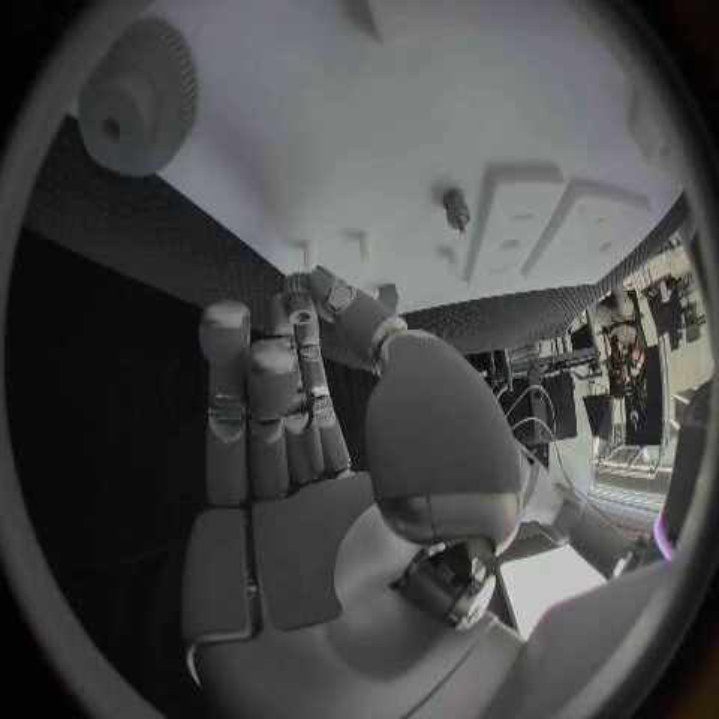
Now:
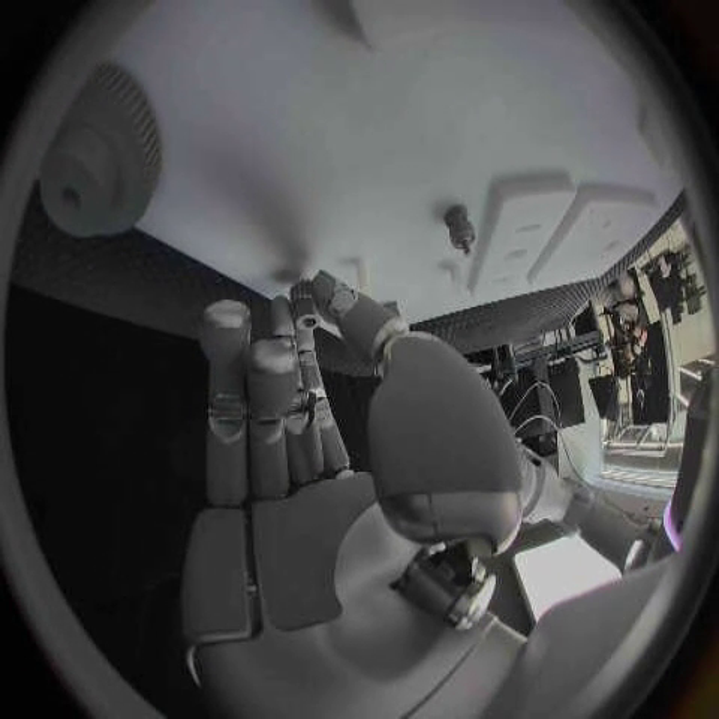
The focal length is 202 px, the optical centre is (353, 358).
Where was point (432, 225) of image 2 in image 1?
[429, 206]
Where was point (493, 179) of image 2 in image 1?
[487, 166]
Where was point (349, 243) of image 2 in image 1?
[353, 216]
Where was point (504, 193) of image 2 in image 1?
[497, 180]
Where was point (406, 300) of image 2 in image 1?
[405, 283]
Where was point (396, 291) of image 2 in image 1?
[394, 274]
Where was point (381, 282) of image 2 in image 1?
[380, 261]
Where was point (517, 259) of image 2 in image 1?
[512, 250]
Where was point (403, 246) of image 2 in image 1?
[403, 225]
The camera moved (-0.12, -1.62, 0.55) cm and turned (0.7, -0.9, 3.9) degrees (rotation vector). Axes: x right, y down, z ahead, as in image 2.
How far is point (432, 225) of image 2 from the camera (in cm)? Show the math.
In image 1: (429, 206)
Lens distortion: too large to triangulate
Estimated depth ≈ 10.3 cm
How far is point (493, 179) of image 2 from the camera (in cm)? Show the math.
In image 1: (487, 166)
Lens distortion: too large to triangulate
Estimated depth ≈ 7.0 cm
